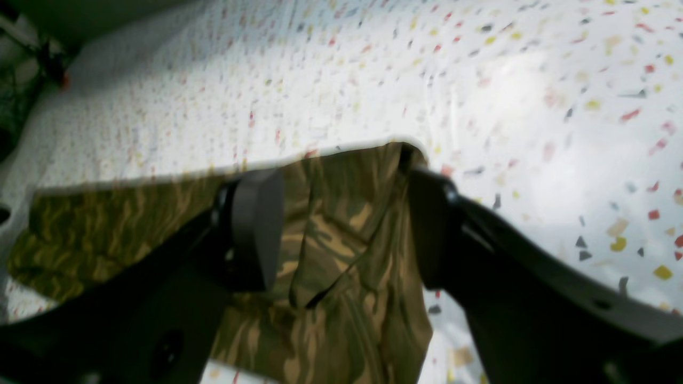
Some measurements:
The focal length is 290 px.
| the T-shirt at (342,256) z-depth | 29.3 cm |
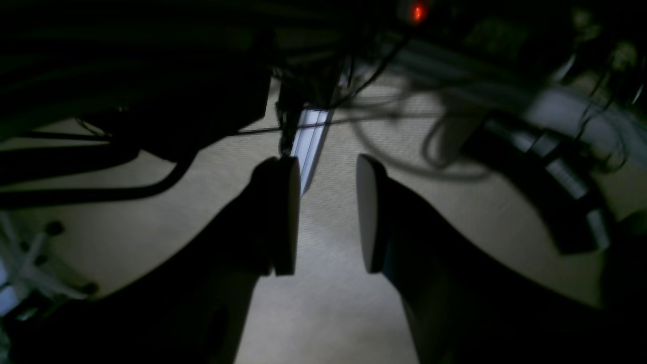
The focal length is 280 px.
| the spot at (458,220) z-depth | 75.2 cm |
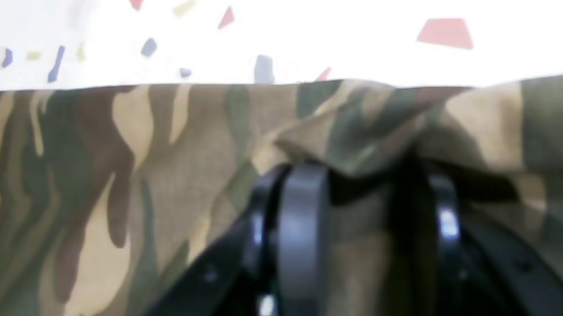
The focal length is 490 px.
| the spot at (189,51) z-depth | 18.7 cm |
